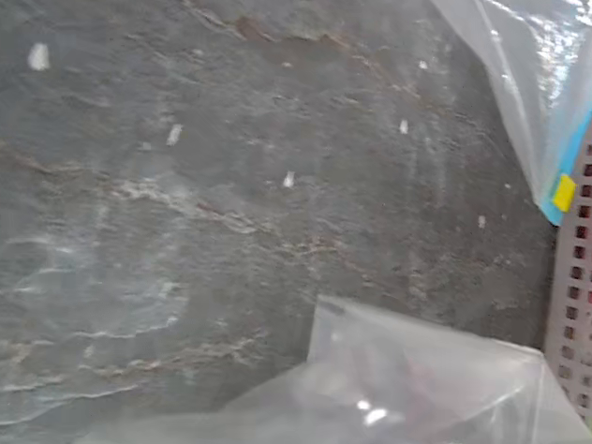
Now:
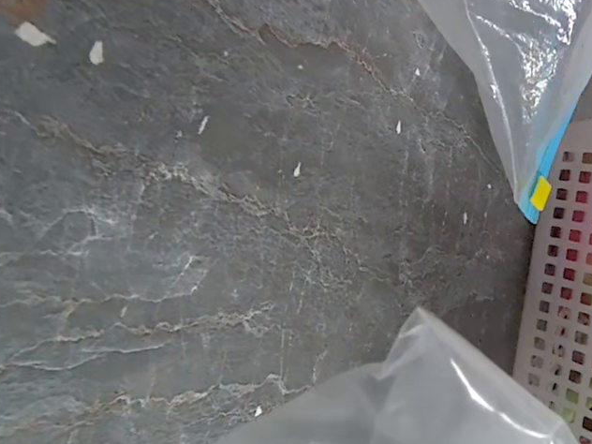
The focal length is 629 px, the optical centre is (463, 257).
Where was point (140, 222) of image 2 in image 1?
[103, 249]
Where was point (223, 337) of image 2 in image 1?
[210, 371]
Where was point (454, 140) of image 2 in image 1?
[467, 137]
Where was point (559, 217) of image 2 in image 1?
[585, 216]
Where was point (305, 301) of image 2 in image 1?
[304, 323]
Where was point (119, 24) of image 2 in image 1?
[65, 23]
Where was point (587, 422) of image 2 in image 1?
out of view
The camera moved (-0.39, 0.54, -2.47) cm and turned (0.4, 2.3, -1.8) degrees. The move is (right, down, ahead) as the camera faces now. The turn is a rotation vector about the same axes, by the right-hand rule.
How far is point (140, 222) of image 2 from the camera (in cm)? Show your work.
Match in image 1: (103, 249)
Lens distortion: small
With the camera's turn undone = (103, 249) rotated by (-0.4, -2.3, 1.8) degrees = (69, 241)
Parallax in x = 69 - 140 = -71 px
Pixels from centre = 69 - 463 = -394 px
Depth = (focal length * move right - pixels from centre * move ahead) / parallax = (629 * (-0.39) - (-394) * (-2.47)) / (-71) = (-245.31 - 973.18) / (-71) = -1218.49 / (-71) = 17.2 cm
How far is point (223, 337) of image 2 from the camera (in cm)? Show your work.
Match in image 1: (210, 371)
Lens distortion: small, but non-square pixels can throw off triangulation
Depth by eye: about 20.1 cm
